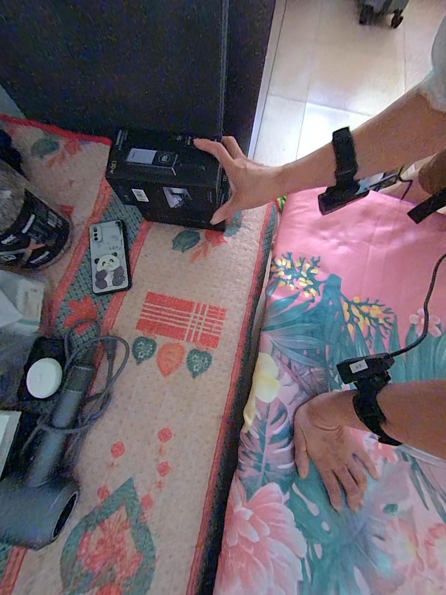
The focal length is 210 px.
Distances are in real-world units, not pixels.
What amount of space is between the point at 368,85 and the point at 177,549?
8.904 ft

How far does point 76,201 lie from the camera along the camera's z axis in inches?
18.99

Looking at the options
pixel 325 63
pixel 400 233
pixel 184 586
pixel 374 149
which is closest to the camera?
pixel 374 149

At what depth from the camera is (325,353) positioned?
1.306 ft

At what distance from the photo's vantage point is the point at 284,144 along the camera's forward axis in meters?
1.297

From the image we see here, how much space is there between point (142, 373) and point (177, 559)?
285mm

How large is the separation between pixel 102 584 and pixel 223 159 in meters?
0.670

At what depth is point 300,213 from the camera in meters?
0.478

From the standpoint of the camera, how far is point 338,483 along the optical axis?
340mm

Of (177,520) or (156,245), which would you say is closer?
(177,520)

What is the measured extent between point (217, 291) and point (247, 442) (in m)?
0.272

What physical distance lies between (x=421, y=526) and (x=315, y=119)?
5.682 feet

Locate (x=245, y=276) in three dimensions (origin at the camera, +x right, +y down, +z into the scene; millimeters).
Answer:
(49, -44, 458)

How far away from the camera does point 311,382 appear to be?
388mm

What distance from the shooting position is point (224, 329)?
1.384ft

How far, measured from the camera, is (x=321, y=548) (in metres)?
0.318

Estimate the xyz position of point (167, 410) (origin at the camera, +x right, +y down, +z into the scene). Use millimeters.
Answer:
(-99, 202, 380)

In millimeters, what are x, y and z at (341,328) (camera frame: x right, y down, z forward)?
(228, 59, 410)

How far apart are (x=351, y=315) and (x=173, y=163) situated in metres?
0.427

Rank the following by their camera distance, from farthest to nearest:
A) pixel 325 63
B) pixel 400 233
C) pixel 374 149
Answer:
pixel 325 63 → pixel 400 233 → pixel 374 149

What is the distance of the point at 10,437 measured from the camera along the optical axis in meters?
0.321

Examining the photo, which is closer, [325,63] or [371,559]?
[371,559]

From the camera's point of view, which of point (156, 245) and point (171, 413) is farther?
point (156, 245)
